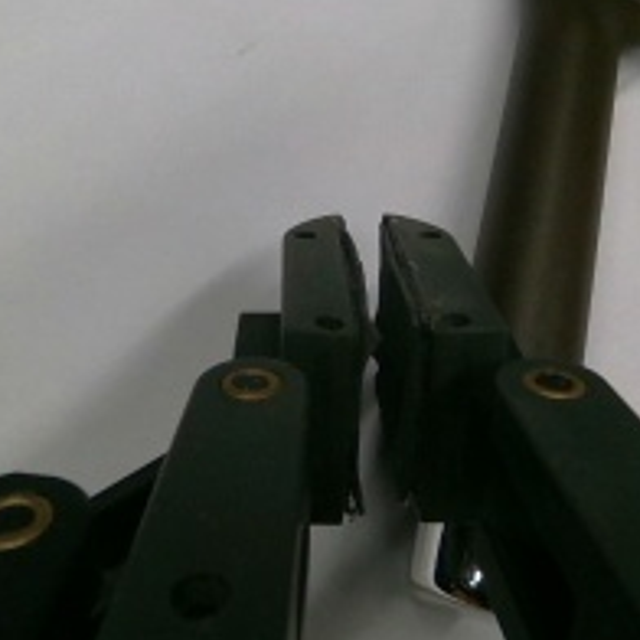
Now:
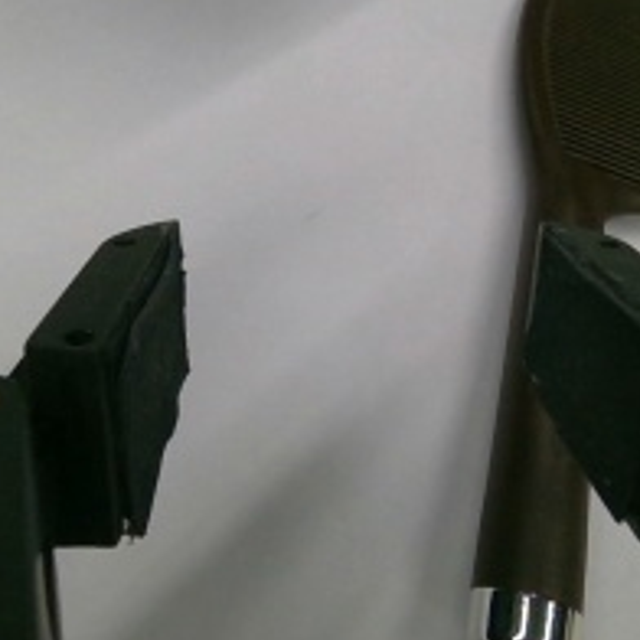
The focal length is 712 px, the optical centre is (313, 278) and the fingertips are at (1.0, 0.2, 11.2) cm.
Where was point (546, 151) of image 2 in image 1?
out of view
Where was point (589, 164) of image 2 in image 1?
out of view
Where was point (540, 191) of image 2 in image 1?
[542, 15]
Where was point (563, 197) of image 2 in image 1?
[568, 22]
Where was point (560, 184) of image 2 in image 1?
[564, 3]
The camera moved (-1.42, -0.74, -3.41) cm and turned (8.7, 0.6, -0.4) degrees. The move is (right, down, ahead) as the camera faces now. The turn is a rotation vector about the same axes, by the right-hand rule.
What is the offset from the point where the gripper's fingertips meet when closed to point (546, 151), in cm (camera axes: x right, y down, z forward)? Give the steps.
Match in image 1: out of view, so can't triangulate
Depth by eye ≈ 18.0 cm
Right of the camera = (x − centre x) × depth ÷ focal length = (546 − 313) × 18.0 ÷ 712 = 5.9 cm
Down from the camera = (y − centre y) × depth ÷ focal length = (151 − 278) × 18.0 ÷ 712 = -3.2 cm
Offset = (right, down, depth) − fingertips = (5.9, -3.2, 18.0) − (1.0, 0.2, 11.2) = (4.9, -3.4, 6.8) cm
Between the fingers? no
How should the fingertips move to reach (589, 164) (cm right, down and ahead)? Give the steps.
Match in image 1: out of view, so can't triangulate
Depth by eye ≈ 18.0 cm
Right of the camera = (x − centre x) × depth ÷ focal length = (589 − 313) × 18.0 ÷ 712 = 7.0 cm
Down from the camera = (y − centre y) × depth ÷ focal length = (164 − 278) × 18.0 ÷ 712 = -2.9 cm
Offset = (right, down, depth) − fingertips = (7.0, -2.9, 18.0) − (1.0, 0.2, 11.2) = (6.0, -3.1, 6.8) cm
Between the fingers? no
